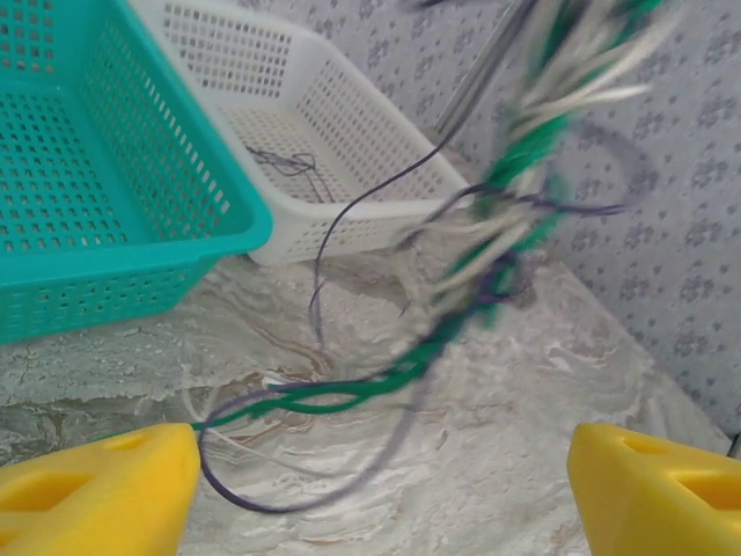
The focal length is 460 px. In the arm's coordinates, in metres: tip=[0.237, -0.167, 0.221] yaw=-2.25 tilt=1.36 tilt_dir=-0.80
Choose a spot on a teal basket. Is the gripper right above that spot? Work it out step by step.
Teal basket: at (127, 196)
Spot straight below the gripper: below the image
Offset right in the image ≈ -0.142 m
Offset up in the image ≈ 0.285 m
Image right, in the arm's axes = (cos(yaw), sin(yaw)) = (cos(-2.25), sin(-2.25)) = (-0.628, -0.778)
Image up, in the arm's axes = (-sin(yaw), cos(yaw)) = (0.778, -0.628)
Move = offset right * image right + offset up * image up = -0.142 * (-0.628, -0.778) + 0.285 * (0.778, -0.628) = (0.311, -0.069) m
New position = tip + move = (0.237, -0.167) + (0.311, -0.069) = (0.548, -0.236) m
Length of the move = sqrt(0.311^2 + (-0.069)^2) = 0.319 m
Lined up (within 0.02 m)? 0.319 >= 0.02, so no
